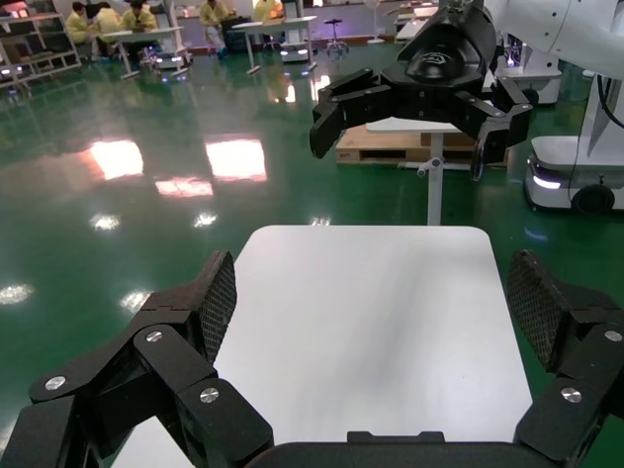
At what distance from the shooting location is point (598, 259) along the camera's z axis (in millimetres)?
1705

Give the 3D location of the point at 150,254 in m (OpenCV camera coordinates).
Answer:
(-0.792, 0.103, 2.171)

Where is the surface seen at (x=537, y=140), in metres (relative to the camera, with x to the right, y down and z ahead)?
(1.140, -0.470, 2.107)

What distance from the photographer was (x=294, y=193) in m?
2.601

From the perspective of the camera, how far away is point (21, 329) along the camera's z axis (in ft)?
5.866

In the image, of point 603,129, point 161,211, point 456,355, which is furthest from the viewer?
point 161,211

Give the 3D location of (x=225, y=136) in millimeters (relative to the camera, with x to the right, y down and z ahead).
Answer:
(-667, -765, 3420)

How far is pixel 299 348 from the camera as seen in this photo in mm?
725

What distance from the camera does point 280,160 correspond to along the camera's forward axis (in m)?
3.005

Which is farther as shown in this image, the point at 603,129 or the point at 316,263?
the point at 603,129

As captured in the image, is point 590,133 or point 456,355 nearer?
point 456,355

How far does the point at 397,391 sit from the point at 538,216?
169.0cm

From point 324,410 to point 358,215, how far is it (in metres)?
1.787

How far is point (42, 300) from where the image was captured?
6.342 feet

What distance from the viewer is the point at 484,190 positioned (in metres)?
2.233

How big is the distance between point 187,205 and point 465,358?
2.128 metres

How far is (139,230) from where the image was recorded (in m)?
2.362

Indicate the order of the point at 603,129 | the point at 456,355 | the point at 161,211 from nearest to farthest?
1. the point at 456,355
2. the point at 603,129
3. the point at 161,211

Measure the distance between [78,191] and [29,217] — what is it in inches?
12.92

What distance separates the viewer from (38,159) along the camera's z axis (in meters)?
3.226

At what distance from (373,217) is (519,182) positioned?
0.825 metres

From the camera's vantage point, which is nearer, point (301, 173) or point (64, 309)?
point (64, 309)

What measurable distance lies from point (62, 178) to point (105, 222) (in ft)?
2.511
